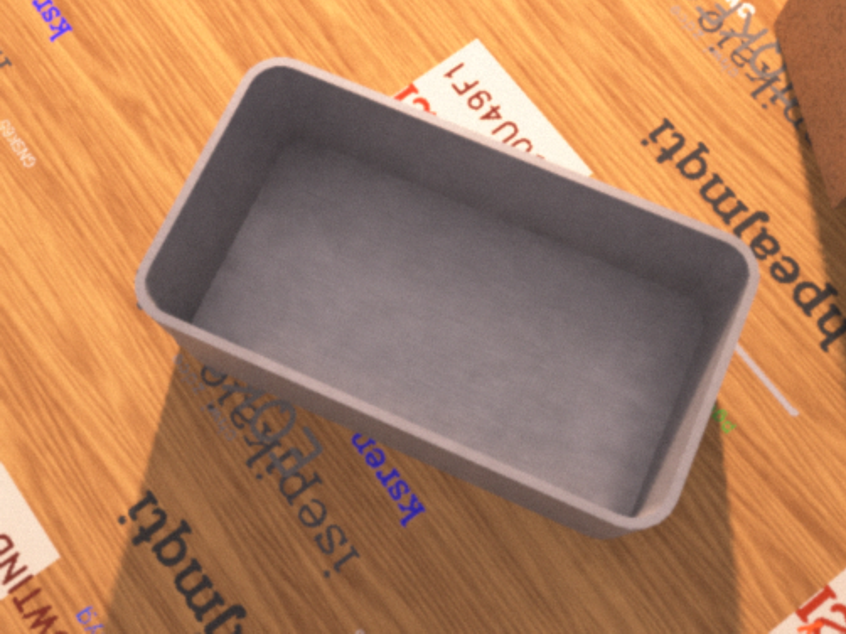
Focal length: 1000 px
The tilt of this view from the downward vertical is 15 degrees.
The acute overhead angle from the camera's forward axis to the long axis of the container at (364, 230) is 61 degrees.
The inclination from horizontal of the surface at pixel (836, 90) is 90 degrees.
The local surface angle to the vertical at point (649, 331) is 90 degrees.
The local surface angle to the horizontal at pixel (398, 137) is 90 degrees.
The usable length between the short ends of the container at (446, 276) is 21.4cm.
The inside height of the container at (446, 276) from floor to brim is 7.2cm.
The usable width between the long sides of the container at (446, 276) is 11.4cm.
